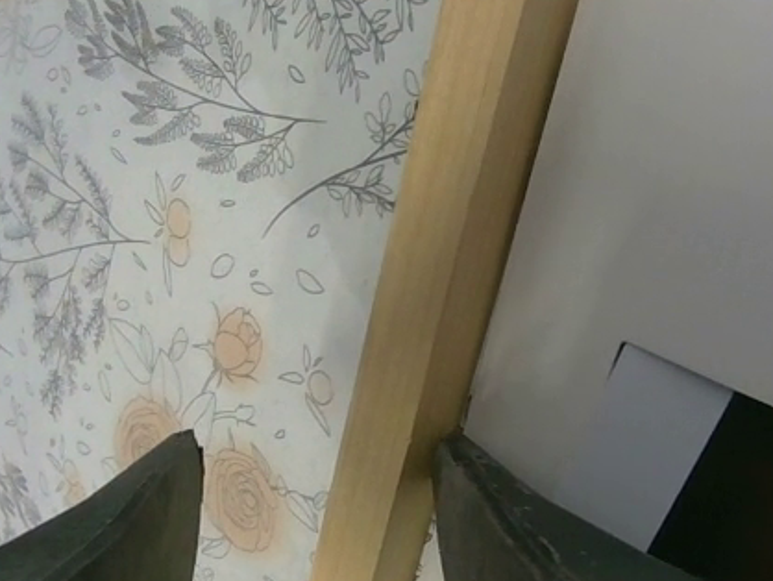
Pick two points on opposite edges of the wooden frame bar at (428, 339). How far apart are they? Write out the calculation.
Actual span ~ 2.0 cm
Endpoints: (371, 325), (478, 353)
Span in the image = sqrt((478 - 371)**2 + (353 - 325)**2) = 111 px
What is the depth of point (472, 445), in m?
0.14
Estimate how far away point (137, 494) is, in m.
0.11
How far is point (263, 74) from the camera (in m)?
0.18
